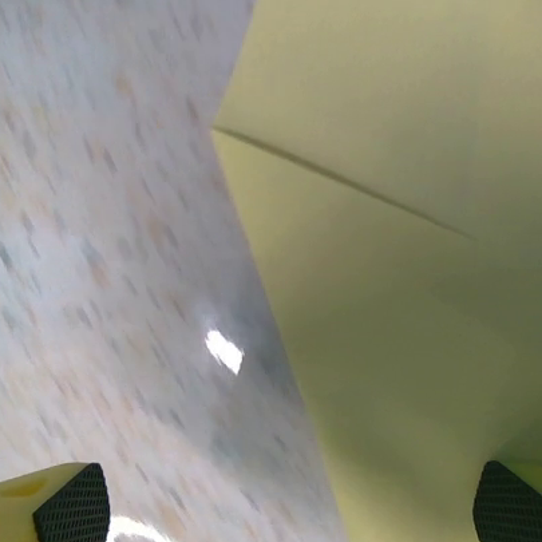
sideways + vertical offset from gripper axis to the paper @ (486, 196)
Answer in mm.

32 to the right, 48 up

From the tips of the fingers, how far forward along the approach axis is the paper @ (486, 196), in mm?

17

